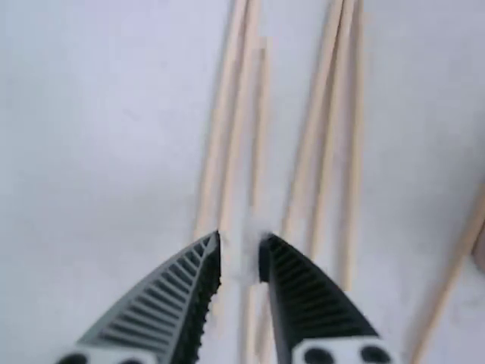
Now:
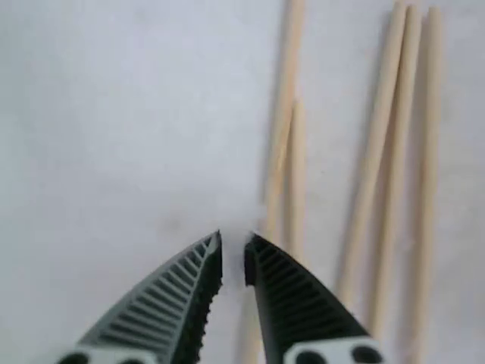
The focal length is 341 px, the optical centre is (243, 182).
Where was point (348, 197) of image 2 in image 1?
[304, 125]
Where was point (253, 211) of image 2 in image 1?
[234, 132]
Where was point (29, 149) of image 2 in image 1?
[72, 79]
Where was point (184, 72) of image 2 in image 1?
[192, 30]
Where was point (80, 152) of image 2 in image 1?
[110, 83]
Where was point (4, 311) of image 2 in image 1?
[30, 204]
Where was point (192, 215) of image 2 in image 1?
[188, 134]
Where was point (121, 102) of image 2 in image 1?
[145, 49]
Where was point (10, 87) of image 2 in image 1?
[64, 34]
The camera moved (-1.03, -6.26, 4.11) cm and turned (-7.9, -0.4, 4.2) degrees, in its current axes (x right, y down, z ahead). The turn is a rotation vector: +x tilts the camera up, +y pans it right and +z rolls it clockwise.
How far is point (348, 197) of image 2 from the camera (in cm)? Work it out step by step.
In image 1: (304, 125)
Lens distortion: small
Without the rotation = (304, 125) rotated by (7.9, 0.4, -4.2) degrees = (302, 71)
Shift in y = 71 - 197 = -126 px
Pixels from centre = 71 - 182 = -111 px
Depth = (focal length * move down - pixels from centre * move ahead) / shift = (341 * (-6.26) - (-111) * 4.11) / (-126) = (-2134.66 - (-456.21)) / (-126) = -1678.45 / (-126) = 13.3 cm
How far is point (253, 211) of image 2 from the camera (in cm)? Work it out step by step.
In image 1: (234, 132)
Lens distortion: small
Without the rotation = (234, 132) rotated by (7.9, 0.4, -4.2) degrees = (231, 83)
Shift in y = 83 - 211 = -128 px
Pixels from centre = 83 - 182 = -99 px
Depth = (focal length * move down - pixels from centre * move ahead) / shift = (341 * (-6.26) - (-99) * 4.11) / (-128) = (-2134.66 - (-406.89)) / (-128) = -1727.77 / (-128) = 13.5 cm
